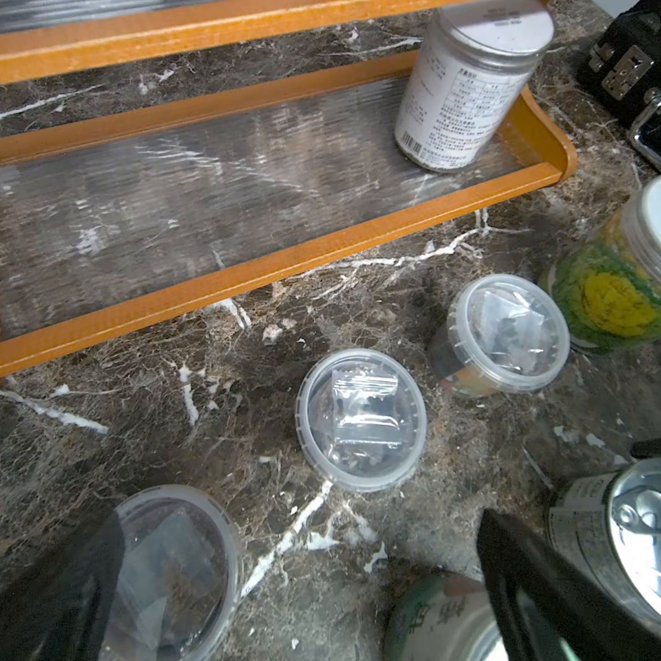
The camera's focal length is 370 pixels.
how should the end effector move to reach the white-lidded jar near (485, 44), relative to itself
0.119 meters right, 0.129 meters up, 0.226 meters forward

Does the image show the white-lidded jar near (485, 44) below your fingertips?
no

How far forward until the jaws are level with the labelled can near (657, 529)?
0.056 meters

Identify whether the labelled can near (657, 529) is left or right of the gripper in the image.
right

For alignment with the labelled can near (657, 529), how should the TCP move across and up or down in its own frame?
0.175 meters right, 0.080 meters down

